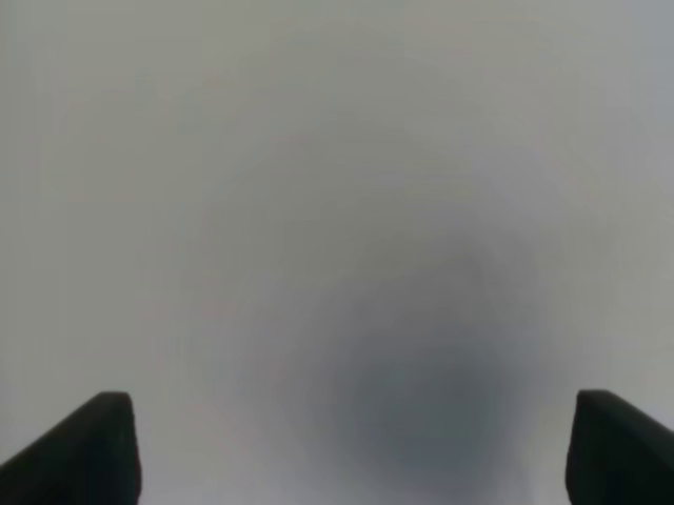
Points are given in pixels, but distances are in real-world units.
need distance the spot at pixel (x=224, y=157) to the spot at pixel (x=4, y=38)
14.3 cm
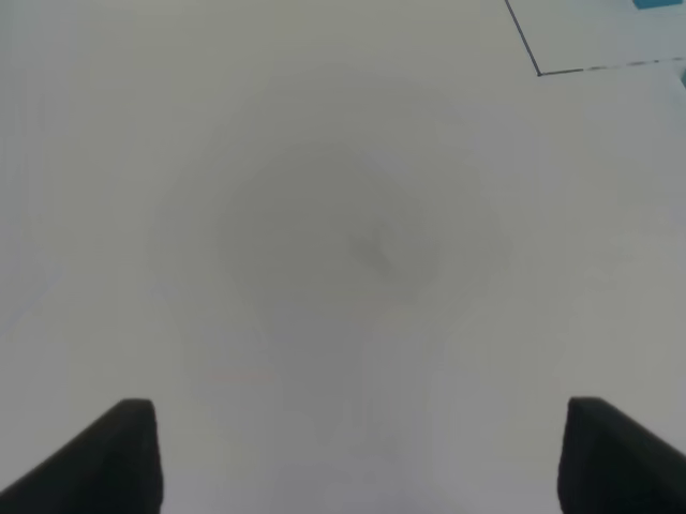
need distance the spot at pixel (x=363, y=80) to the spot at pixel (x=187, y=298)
23.2 cm
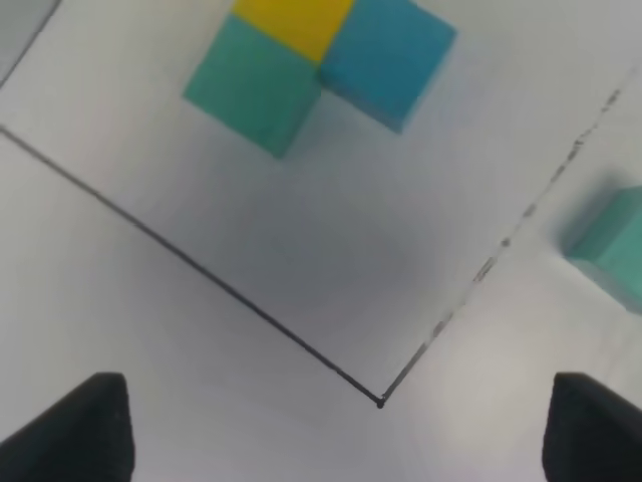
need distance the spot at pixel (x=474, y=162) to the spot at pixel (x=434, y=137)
2.2 cm
